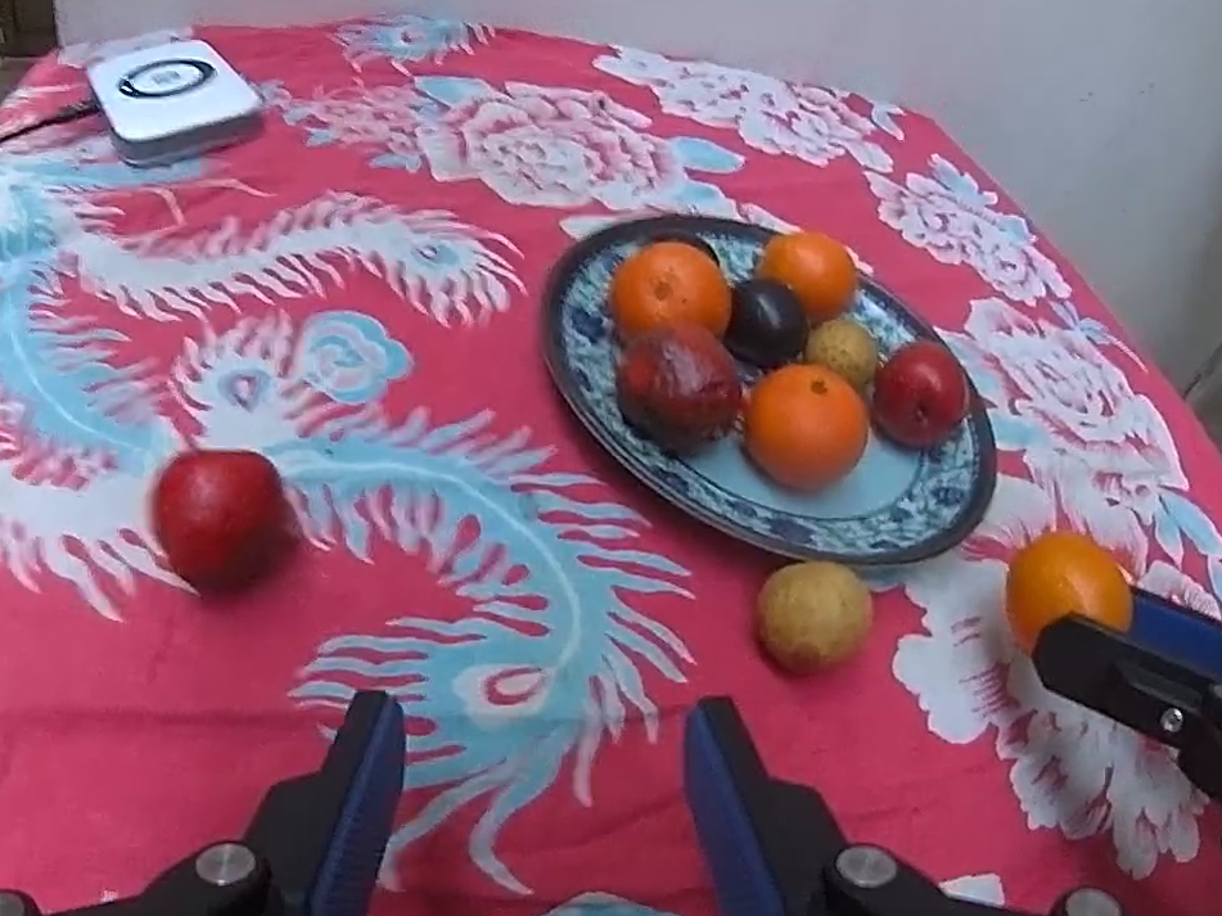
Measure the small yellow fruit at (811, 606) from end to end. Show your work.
Real size ≈ 2.4 cm
Opposite edges: (803, 563), (824, 668)
Apparent size = sqrt((824 - 803)^2 + (668 - 563)^2) = 107 px
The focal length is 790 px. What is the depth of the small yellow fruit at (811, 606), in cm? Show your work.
Depth = focal length * real size / apparent size = 790 * 2.4 / 107 = 17.7 cm
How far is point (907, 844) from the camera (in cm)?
15.3
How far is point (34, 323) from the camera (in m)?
0.196
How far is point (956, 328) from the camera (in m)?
0.285
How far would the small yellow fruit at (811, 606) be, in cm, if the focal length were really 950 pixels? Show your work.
Depth = focal length * real size / apparent size = 950 * 2.4 / 107 = 21.3 cm
